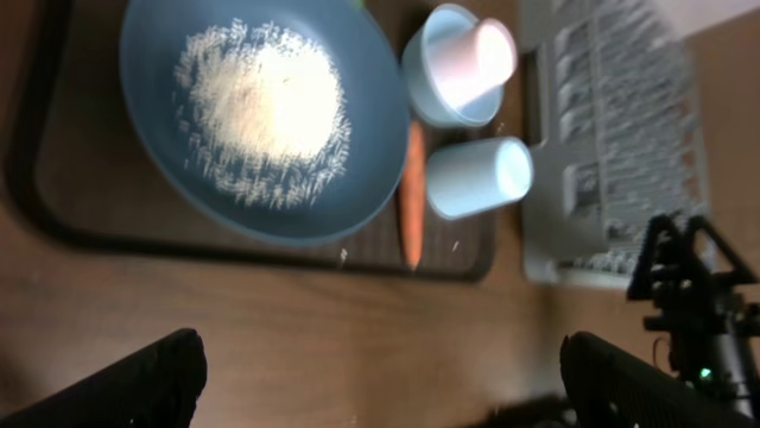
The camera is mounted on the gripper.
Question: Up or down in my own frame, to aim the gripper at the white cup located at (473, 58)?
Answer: Up

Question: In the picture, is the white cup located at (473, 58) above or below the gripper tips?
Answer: Above

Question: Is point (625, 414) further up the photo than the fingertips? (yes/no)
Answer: No

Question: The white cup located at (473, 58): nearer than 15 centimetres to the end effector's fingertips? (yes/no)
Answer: No

